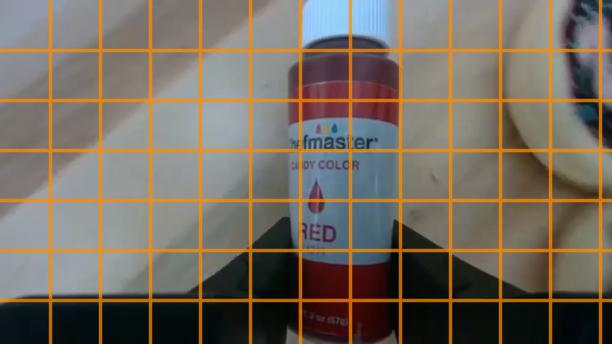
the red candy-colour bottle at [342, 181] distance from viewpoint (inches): 3
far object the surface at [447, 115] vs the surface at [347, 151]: surface at [447, 115]
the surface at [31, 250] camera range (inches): 4
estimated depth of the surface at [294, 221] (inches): 3
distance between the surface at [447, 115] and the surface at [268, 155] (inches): 3
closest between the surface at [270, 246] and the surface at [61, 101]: surface at [270, 246]
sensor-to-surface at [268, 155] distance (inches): 4
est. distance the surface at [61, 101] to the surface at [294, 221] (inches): 4
